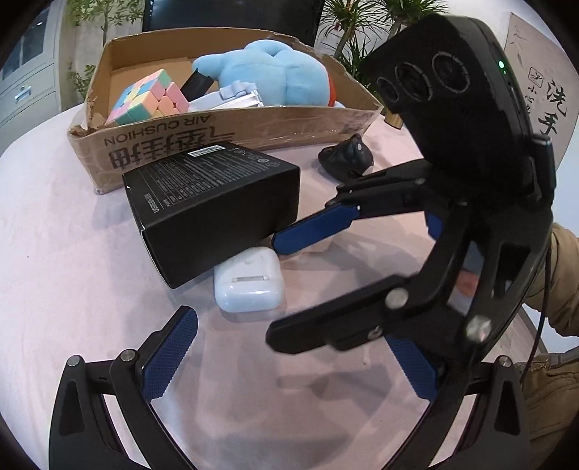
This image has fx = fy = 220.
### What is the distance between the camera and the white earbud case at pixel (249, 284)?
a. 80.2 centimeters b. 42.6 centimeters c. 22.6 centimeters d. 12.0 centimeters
d

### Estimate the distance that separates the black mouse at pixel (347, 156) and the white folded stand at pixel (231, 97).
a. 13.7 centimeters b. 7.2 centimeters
a

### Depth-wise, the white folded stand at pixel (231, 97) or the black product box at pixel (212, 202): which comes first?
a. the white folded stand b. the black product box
b

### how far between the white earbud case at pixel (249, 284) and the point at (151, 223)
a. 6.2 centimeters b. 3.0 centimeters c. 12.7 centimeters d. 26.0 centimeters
a

